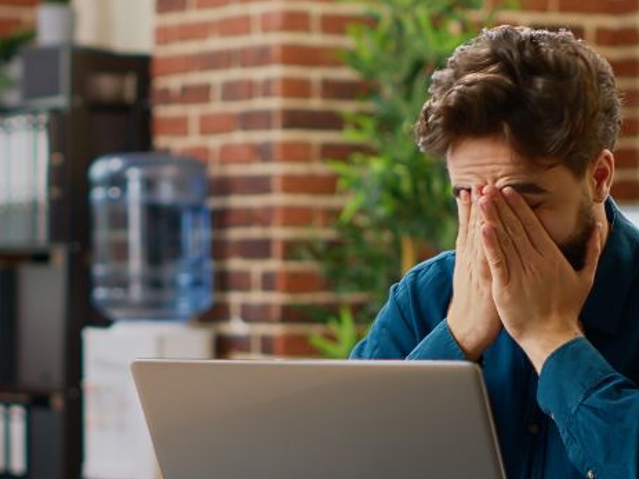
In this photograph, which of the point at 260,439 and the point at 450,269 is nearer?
the point at 260,439

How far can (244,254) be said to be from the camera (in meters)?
7.69

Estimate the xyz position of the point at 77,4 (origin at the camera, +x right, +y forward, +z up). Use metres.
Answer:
(-0.68, 9.07, 0.66)

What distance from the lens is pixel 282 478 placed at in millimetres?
3066

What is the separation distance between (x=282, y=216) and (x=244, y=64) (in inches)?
16.0

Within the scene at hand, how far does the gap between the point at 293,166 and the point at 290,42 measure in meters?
0.29

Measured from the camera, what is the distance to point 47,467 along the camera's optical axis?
8.25 metres

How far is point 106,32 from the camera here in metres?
8.85

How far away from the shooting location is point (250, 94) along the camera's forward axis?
25.1ft

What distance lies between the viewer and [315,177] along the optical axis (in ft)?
24.9

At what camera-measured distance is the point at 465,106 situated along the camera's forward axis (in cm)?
365

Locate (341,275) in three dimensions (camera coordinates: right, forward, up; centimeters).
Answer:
(5, 749, -8)

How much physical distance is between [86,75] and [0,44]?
2.64 ft

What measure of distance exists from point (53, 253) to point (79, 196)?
739 millimetres

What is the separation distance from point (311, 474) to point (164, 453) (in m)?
0.18

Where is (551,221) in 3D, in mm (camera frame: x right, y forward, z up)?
(266, 3686, 21)

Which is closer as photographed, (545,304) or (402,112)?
(545,304)

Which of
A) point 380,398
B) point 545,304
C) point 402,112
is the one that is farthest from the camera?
point 402,112

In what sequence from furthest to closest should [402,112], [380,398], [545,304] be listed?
[402,112] > [545,304] > [380,398]

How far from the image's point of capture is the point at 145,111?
8.31 m

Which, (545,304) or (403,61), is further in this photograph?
(403,61)

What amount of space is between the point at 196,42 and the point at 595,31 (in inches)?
42.1

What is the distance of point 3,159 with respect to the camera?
842 cm
